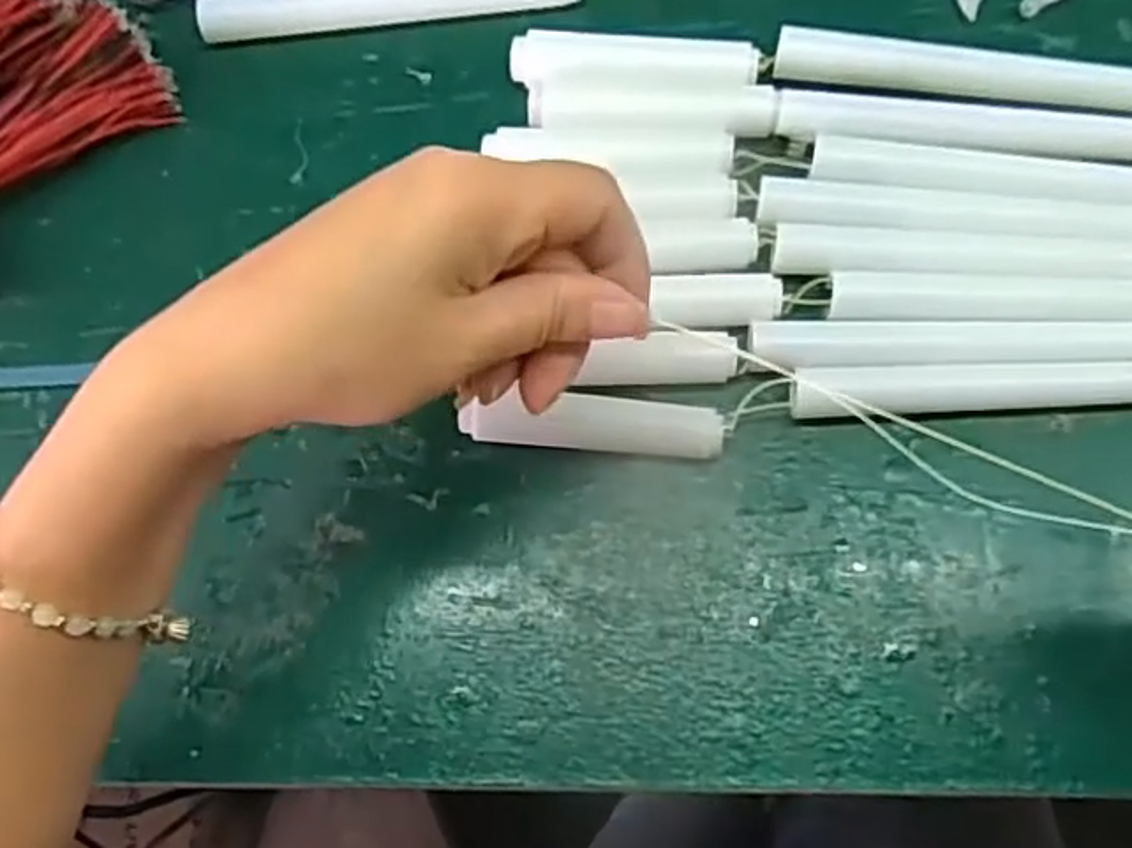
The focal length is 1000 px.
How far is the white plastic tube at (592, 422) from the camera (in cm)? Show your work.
Opposite edges: (457, 412), (726, 436)
Real span ≈ 9.4 cm
Span in pixels = √((726 - 457)² + (436 - 412)²) = 270 px
Distance from the camera = focal length · real span / span in pixels = 1000 · 9.4 / 270 = 34.8 cm
